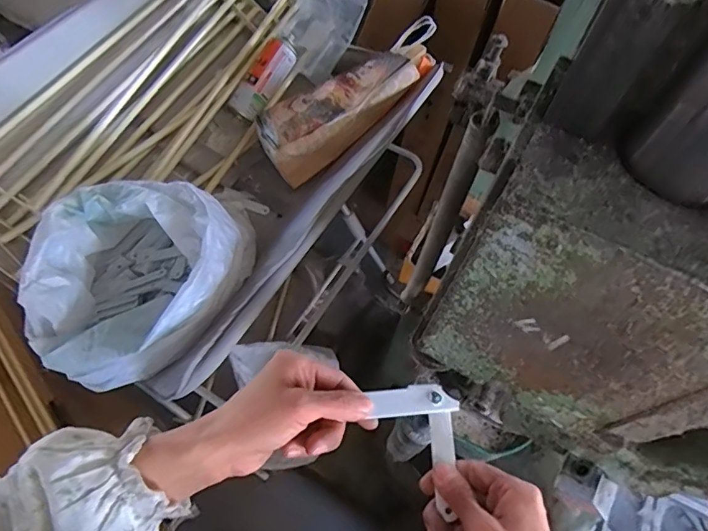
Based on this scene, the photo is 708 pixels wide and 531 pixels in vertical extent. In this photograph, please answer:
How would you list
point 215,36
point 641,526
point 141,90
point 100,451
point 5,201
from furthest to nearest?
point 641,526
point 215,36
point 141,90
point 5,201
point 100,451

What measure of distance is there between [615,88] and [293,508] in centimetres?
136.6

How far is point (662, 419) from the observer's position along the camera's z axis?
175 mm

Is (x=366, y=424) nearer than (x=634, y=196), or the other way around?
(x=634, y=196)

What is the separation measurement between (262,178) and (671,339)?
828mm

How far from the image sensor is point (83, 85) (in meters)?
0.874

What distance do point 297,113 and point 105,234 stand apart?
1.228 feet

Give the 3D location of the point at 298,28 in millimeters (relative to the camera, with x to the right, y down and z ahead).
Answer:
(-115, -486, 991)

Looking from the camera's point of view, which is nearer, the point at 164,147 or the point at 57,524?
the point at 57,524

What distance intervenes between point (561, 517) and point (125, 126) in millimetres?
1351

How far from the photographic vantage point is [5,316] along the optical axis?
1282 mm

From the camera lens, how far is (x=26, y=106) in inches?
32.65

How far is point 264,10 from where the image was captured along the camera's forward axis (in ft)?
3.472

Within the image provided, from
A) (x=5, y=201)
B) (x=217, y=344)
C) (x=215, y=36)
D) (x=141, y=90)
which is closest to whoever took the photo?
(x=217, y=344)

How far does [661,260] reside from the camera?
0.124 metres

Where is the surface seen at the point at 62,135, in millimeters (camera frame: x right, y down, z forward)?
(-524, -233, 846)

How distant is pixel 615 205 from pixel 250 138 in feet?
2.805

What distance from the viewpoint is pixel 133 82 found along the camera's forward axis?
0.874m

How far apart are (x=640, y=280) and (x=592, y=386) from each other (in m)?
0.065

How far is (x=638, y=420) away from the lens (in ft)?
0.602

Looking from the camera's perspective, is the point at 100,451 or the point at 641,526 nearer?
the point at 100,451

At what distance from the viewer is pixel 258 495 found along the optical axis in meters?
1.307

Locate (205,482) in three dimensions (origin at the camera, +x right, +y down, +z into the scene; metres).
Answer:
(-0.104, 0.152, 0.334)
